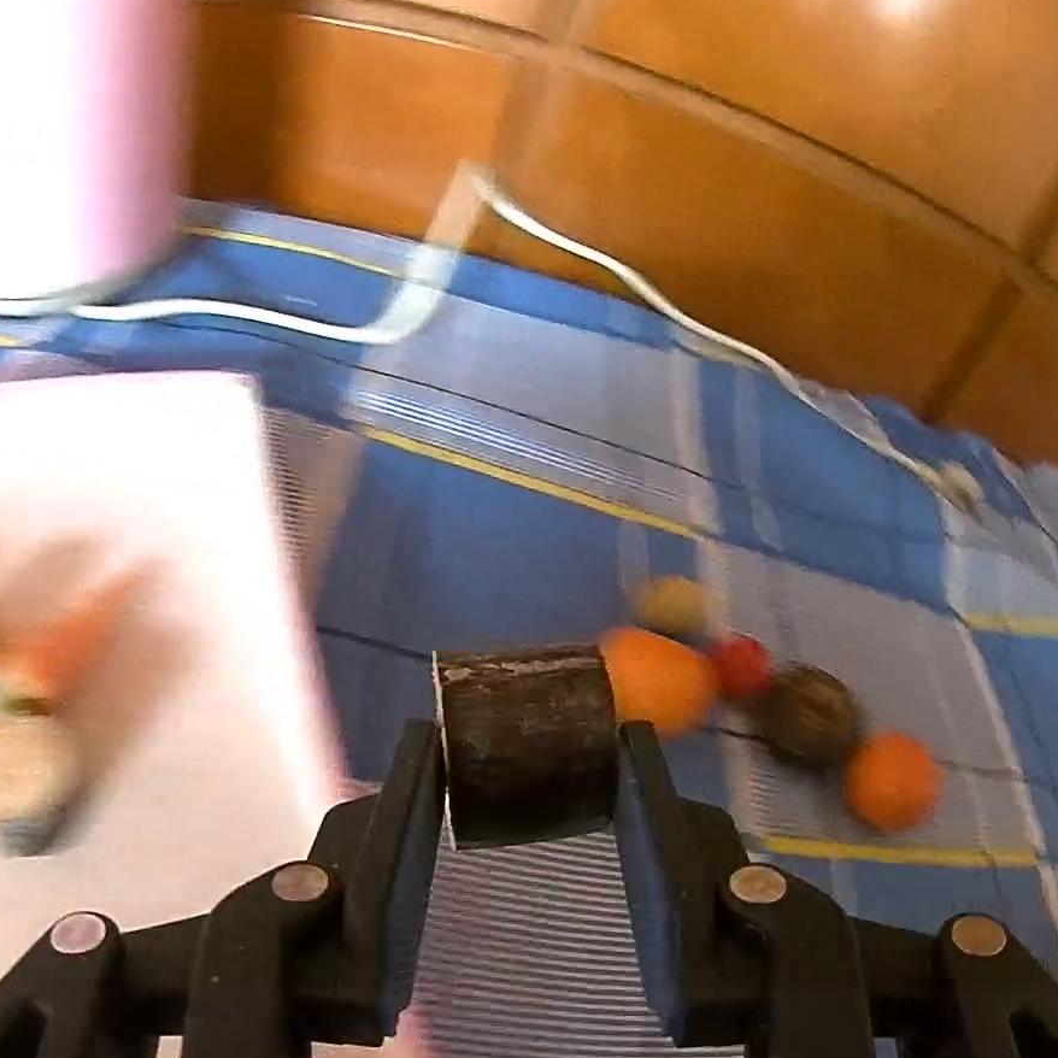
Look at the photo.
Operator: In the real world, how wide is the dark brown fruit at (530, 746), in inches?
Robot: around 1.1 inches
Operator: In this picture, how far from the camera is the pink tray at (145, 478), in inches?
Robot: around 10.0 inches
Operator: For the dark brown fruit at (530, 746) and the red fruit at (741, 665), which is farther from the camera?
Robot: the red fruit
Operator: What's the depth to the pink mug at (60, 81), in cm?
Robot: around 23.5 centimeters
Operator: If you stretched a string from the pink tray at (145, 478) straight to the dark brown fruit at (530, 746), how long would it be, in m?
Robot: around 0.208 meters
